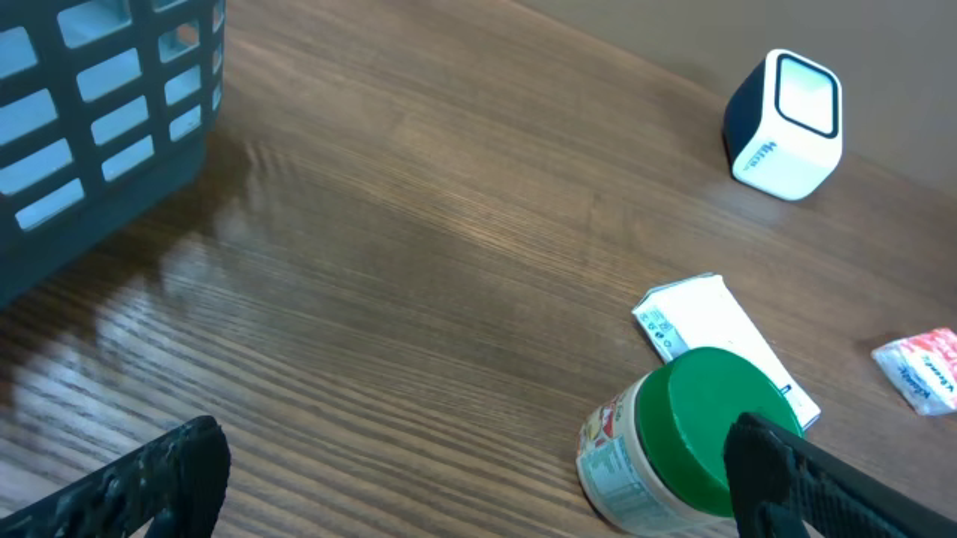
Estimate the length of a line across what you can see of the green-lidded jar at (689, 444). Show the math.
Actual span ≈ 9.9 cm
Edge pixels: (598, 509), (774, 385)
Apparent span = √((774 - 598)² + (509 - 385)²) = 215 px
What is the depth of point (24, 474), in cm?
18.1
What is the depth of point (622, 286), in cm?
34.1
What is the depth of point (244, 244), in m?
0.266
